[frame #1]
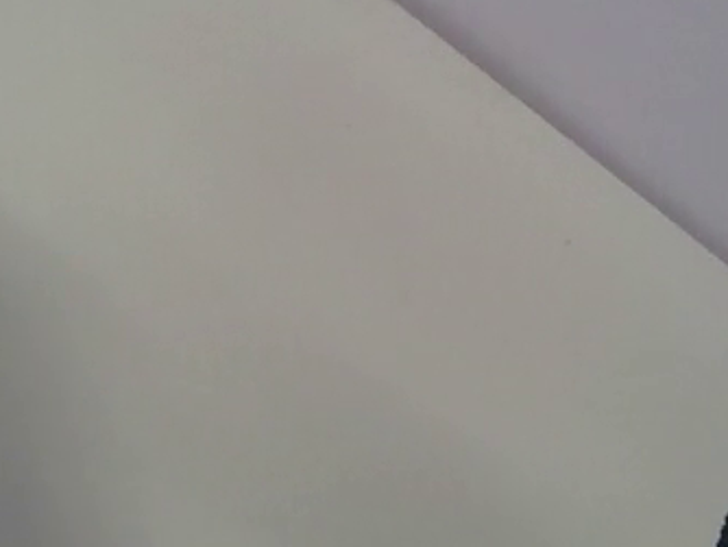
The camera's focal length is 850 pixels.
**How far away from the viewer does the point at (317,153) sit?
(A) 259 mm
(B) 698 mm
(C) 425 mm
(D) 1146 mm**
(C)

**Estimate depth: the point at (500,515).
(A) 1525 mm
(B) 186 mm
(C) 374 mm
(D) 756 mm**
(C)

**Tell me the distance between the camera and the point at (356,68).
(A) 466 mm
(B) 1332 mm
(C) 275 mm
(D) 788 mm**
(A)

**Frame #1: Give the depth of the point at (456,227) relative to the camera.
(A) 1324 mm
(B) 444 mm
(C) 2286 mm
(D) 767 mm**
(B)

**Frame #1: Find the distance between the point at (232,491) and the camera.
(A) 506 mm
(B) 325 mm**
(B)

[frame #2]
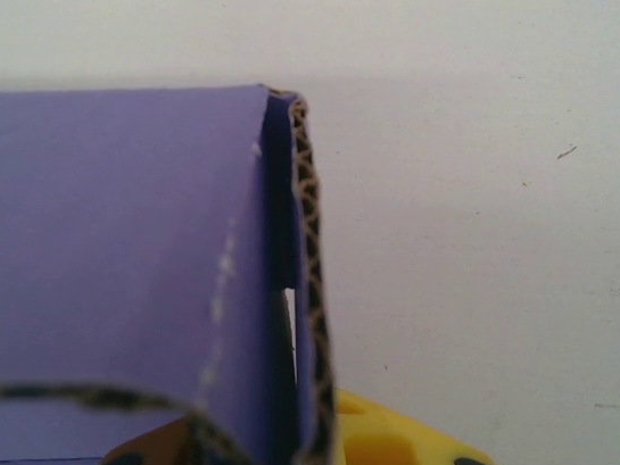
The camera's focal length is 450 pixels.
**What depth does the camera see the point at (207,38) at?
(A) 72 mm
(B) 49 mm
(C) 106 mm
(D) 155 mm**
(D)

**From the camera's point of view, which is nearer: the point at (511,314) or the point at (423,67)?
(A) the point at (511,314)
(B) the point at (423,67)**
(A)

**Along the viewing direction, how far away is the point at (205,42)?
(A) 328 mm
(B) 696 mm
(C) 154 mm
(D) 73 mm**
(C)

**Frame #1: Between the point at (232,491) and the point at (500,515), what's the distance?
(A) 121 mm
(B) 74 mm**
(A)

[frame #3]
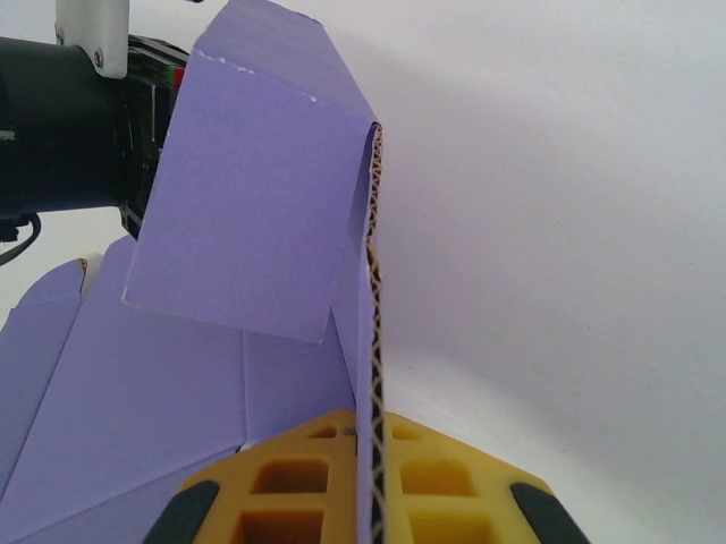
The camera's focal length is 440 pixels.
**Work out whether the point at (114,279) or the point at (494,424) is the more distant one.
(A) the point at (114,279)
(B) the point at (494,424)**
(A)

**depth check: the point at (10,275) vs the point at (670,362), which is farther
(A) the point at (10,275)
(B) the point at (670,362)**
(A)

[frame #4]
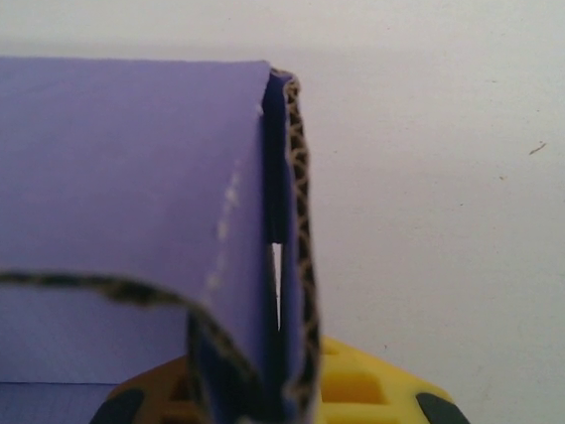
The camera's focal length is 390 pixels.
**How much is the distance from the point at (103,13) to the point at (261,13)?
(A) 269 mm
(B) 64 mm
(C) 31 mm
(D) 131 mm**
(B)

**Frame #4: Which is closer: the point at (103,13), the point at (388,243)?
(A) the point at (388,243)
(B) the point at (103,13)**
(A)

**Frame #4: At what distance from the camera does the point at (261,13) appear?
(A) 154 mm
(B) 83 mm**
(A)

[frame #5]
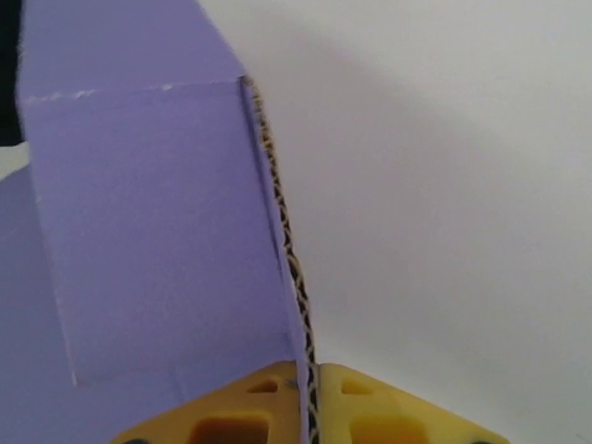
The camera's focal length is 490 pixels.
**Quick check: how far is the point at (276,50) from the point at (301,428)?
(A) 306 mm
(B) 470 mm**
(A)

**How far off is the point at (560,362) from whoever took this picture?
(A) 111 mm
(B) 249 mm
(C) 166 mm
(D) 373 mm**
(B)

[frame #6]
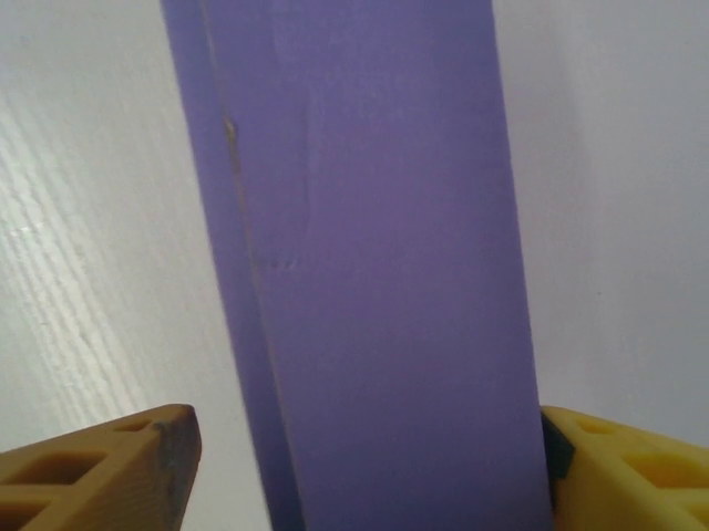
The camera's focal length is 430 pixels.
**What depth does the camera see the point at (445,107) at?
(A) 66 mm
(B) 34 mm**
(A)

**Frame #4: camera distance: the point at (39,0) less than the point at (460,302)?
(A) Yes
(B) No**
(B)

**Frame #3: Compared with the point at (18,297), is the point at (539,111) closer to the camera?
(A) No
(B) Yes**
(B)

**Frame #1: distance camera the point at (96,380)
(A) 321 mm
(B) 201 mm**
(A)

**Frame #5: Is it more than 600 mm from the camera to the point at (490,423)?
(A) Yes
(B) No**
(B)

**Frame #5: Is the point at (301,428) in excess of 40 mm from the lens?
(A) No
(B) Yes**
(B)

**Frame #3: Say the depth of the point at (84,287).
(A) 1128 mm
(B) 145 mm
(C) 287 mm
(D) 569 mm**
(C)

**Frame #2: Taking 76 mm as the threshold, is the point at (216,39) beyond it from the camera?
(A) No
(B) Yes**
(B)

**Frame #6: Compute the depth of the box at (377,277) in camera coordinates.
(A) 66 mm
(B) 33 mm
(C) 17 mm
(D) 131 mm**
(A)

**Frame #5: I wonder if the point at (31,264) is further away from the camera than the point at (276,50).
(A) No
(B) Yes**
(A)

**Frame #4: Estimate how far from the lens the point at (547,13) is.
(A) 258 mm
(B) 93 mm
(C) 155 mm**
(C)

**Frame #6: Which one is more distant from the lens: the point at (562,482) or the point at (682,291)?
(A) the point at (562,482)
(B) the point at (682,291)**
(B)

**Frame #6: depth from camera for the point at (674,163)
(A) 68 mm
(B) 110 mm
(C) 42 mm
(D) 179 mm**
(D)

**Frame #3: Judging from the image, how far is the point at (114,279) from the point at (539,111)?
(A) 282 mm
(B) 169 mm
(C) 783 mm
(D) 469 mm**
(A)

